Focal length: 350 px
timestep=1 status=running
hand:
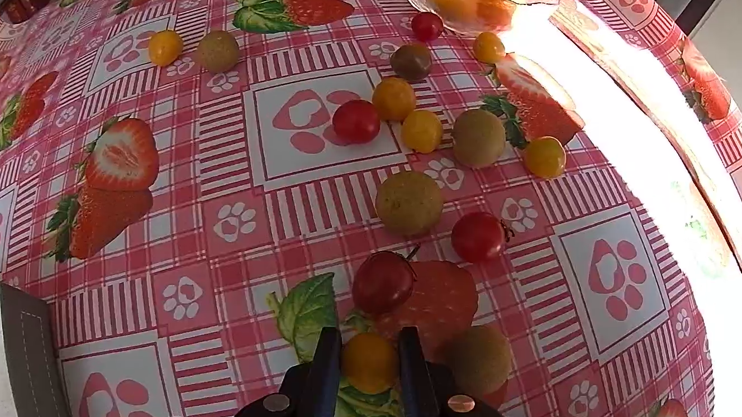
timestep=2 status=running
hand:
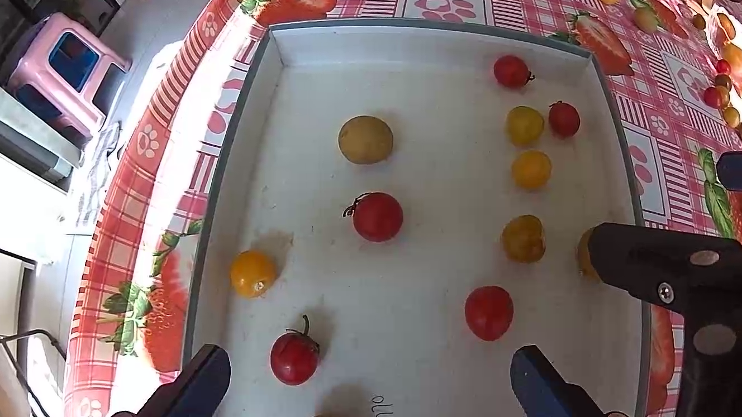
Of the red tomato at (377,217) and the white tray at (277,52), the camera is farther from the white tray.
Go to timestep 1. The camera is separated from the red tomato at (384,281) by twelve centimetres.
